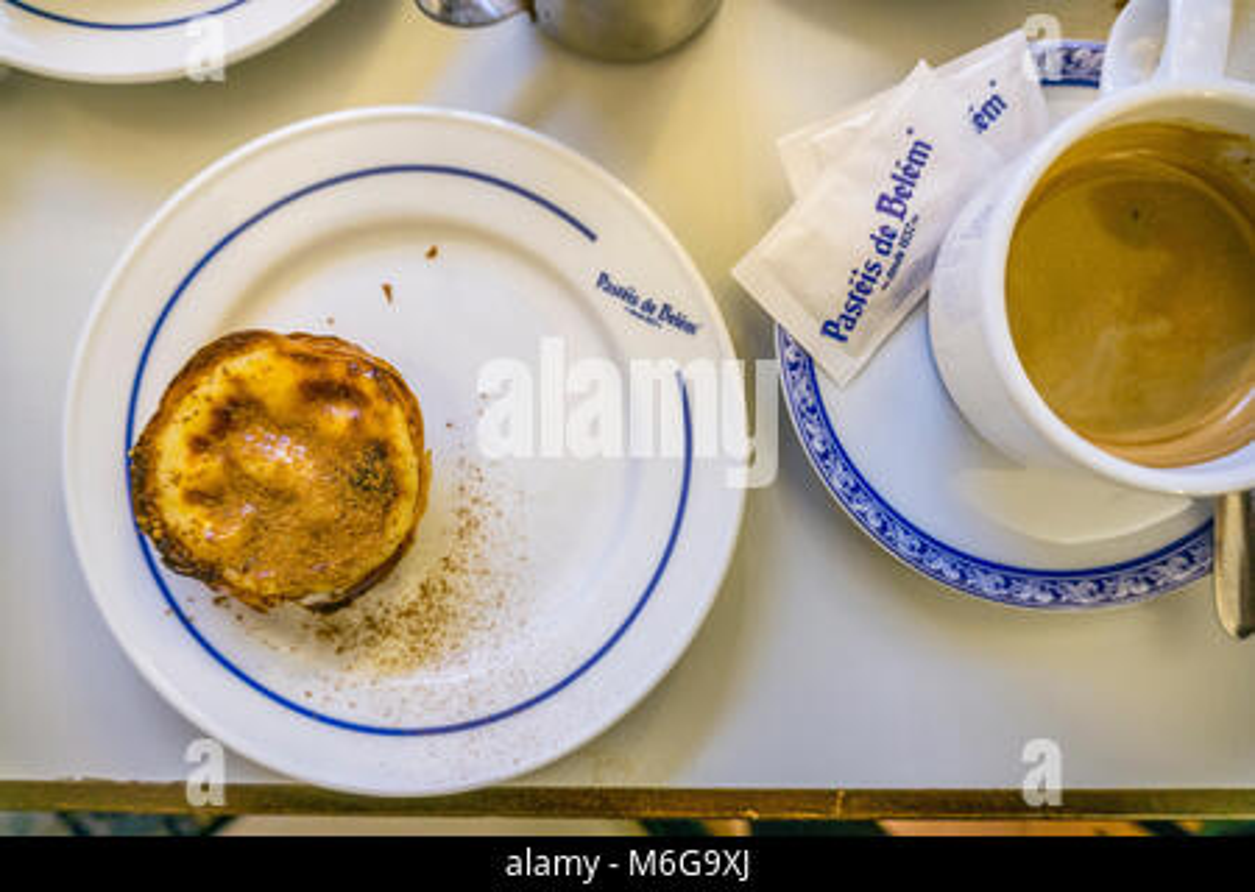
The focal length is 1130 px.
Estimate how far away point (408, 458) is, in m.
0.282
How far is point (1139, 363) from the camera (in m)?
0.272
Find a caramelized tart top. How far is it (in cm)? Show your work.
Position in the image: (283, 469)
Opposite edges: (132, 480), (428, 461)
Size in the image = sqrt((428 - 132)^2 + (480 - 461)^2) = 297 px
Real size ≈ 7.3 cm
Distance from the camera = focal length * real size / size in the image = 1130 * 7.3 / 297 = 27.8 cm
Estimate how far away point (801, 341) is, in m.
0.278
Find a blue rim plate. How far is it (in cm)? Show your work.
Position in the image: (439, 338)
Opposite edges: (344, 115), (489, 779)
Size in the image = sqrt((489 - 344)^2 + (779 - 115)^2) = 680 px
Real size ≈ 17.6 cm
Distance from the camera = focal length * real size / size in the image = 1130 * 17.6 / 680 = 29.2 cm
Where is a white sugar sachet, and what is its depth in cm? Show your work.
Position in the image: (871, 227)
Opposite edges: (799, 338), (955, 93)
Size in the image = sqrt((955 - 799)^2 + (338 - 93)^2) = 290 px
Real size ≈ 7.3 cm
Distance from the camera = focal length * real size / size in the image = 1130 * 7.3 / 290 = 28.4 cm
